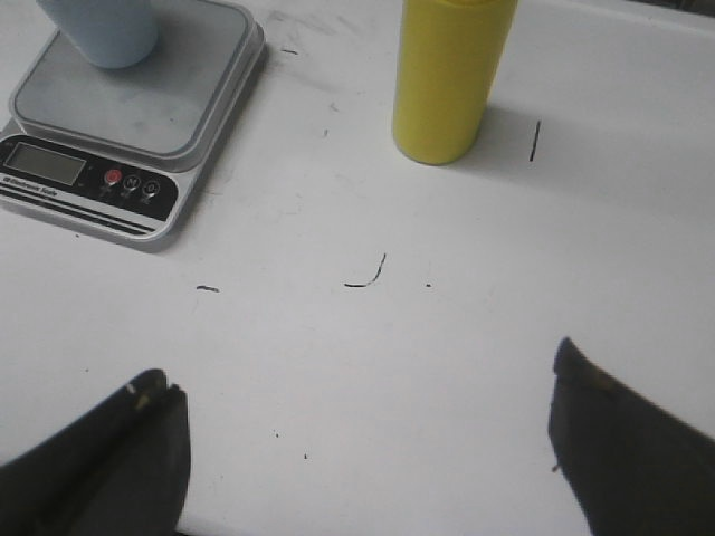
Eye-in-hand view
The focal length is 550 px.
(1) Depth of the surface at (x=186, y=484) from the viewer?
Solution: 4.6 inches
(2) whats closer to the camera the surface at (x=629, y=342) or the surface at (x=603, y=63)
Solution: the surface at (x=629, y=342)
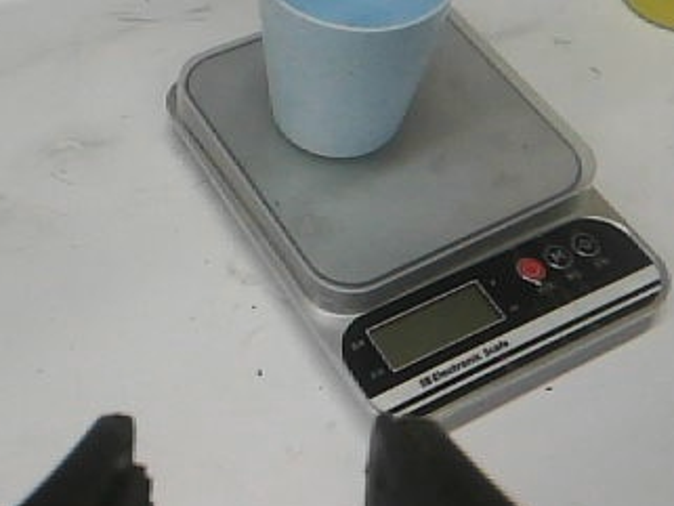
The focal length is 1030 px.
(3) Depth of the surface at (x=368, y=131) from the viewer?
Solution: 16.5 inches
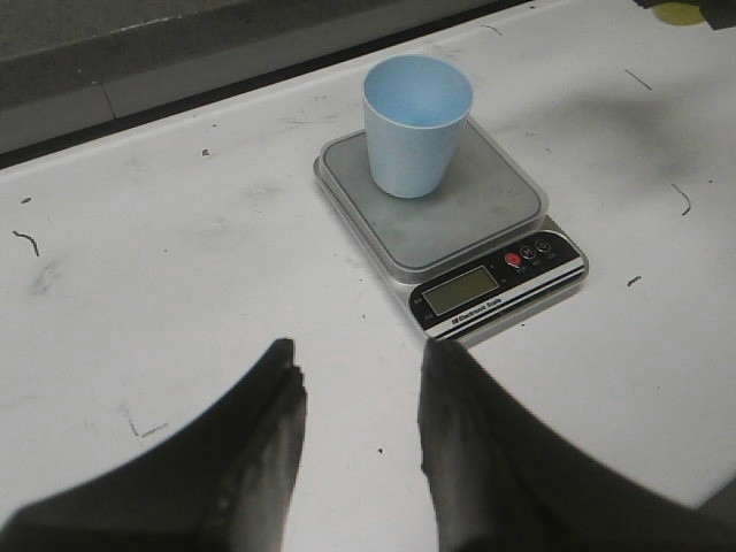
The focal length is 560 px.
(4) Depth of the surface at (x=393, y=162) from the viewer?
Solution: 15.6 inches
